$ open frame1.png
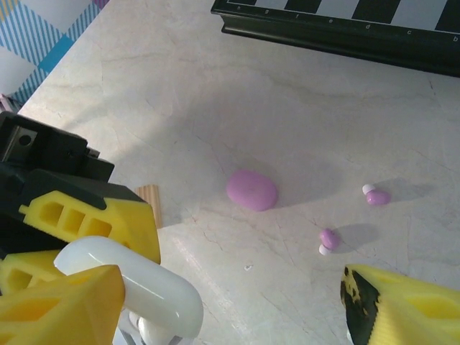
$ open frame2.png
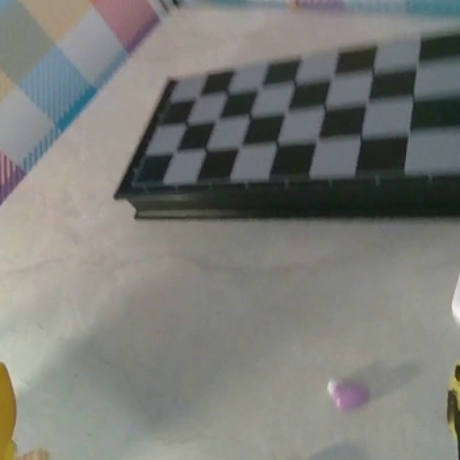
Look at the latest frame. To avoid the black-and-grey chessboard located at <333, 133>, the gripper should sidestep left.
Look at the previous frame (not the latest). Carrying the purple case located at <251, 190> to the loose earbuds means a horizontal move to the right in the frame.
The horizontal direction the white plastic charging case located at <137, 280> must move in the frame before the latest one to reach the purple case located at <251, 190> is right.
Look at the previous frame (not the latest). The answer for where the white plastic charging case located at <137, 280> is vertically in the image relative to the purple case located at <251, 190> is down.
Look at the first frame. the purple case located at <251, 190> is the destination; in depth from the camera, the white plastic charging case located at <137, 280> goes farther
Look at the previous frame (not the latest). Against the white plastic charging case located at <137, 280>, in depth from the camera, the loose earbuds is farther.
